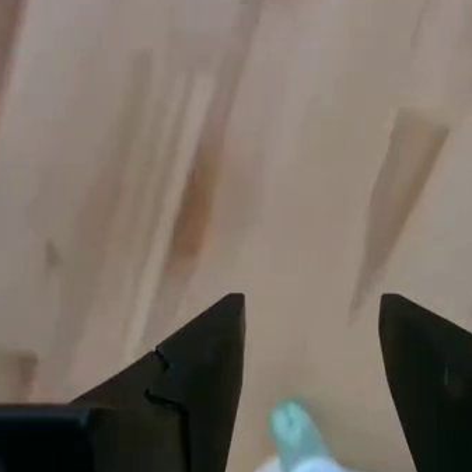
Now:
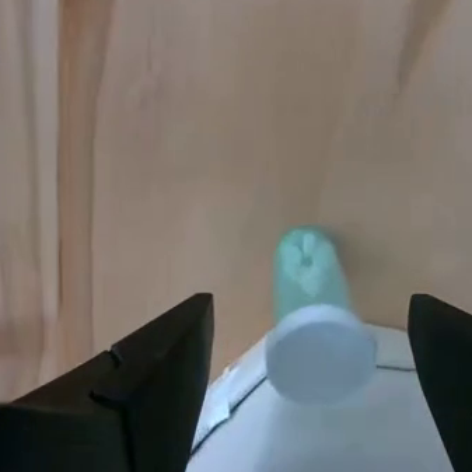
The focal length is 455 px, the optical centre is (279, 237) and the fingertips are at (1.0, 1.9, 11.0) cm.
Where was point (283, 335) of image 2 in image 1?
out of view
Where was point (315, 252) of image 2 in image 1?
[296, 416]
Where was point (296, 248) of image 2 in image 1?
[283, 412]
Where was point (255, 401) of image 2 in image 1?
out of view
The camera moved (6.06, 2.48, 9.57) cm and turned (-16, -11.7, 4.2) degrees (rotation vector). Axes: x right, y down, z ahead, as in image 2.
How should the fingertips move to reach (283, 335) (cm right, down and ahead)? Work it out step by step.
In image 1: out of view, so can't triangulate
Depth by eye ≈ 12.3 cm
Right of the camera = (x - centre x) * depth / focal length = (283 - 279) * 12.3 / 455 = 0.1 cm
Down from the camera = (y - centre y) * depth / focal length = (335 - 237) * 12.3 / 455 = 2.6 cm
Offset = (right, down, depth) - fingertips = (0.1, 2.6, 12.3) - (1.0, 1.9, 11.0) = (-0.9, 0.7, 1.3) cm
Between the fingers? maybe
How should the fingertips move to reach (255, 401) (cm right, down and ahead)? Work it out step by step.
In image 1: out of view, so can't triangulate
Depth by eye ≈ 16.3 cm
Right of the camera = (x - centre x) * depth / focal length = (255 - 279) * 16.3 / 455 = -0.9 cm
Down from the camera = (y - centre y) * depth / focal length = (401 - 237) * 16.3 / 455 = 5.9 cm
Offset = (right, down, depth) - fingertips = (-0.9, 5.9, 16.3) - (1.0, 1.9, 11.0) = (-1.9, 4.0, 5.3) cm
Between the fingers? no
